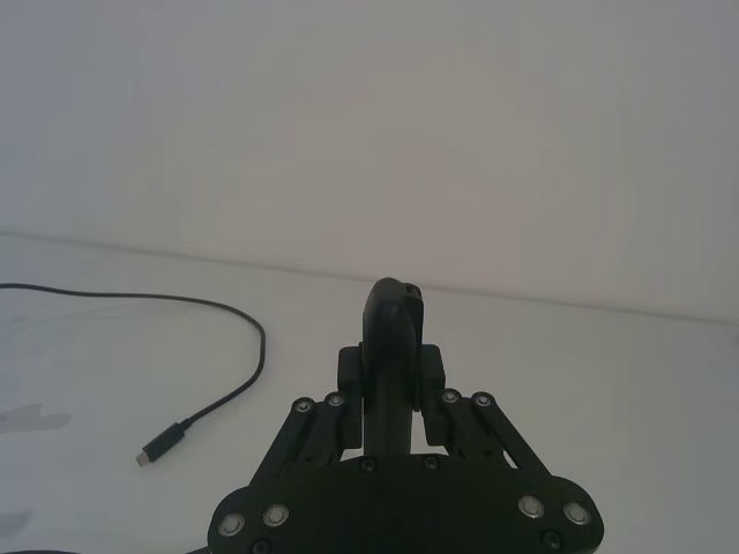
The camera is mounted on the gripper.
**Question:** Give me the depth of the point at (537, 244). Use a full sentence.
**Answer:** The range from the camera to the point at (537, 244) is 52.7 centimetres.

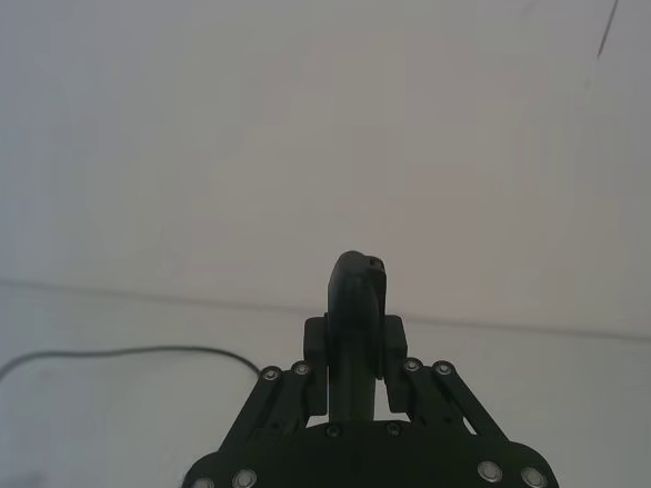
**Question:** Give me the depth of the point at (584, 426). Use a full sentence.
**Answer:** The range from the camera to the point at (584, 426) is 36.7 centimetres.

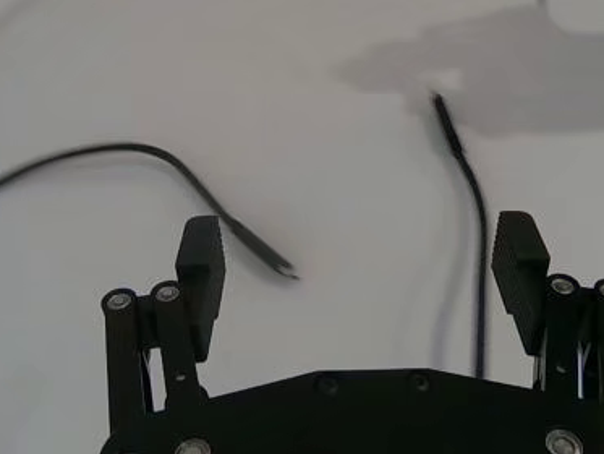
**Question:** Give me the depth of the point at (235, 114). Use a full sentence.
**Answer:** The range from the camera to the point at (235, 114) is 34.3 centimetres.

